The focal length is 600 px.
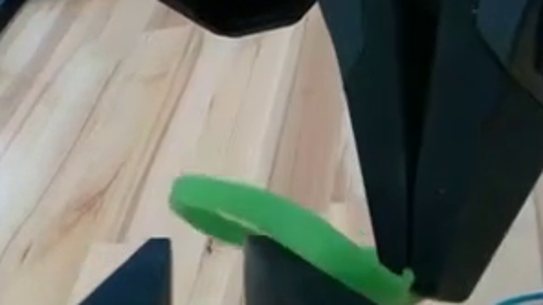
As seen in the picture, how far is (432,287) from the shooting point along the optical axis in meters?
0.10

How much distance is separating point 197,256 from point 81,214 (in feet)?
0.30

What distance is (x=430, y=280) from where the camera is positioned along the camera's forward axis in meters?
0.10

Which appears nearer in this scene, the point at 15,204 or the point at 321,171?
the point at 321,171

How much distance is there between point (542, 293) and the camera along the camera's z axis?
0.25 meters

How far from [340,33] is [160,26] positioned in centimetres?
39.5

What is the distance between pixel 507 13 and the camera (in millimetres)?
94

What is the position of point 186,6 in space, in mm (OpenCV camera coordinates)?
(-26, -43, 176)

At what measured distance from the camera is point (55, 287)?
312 millimetres

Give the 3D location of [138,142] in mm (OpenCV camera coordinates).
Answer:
(-88, -7, 384)

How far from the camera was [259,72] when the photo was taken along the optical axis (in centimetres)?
40.4

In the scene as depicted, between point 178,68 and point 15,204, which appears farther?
point 178,68

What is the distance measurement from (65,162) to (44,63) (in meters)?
0.15

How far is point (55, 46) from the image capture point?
51.3 centimetres

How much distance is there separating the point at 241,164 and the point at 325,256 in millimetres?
246

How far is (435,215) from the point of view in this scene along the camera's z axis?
3.86 inches

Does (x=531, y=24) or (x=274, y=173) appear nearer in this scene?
(x=531, y=24)
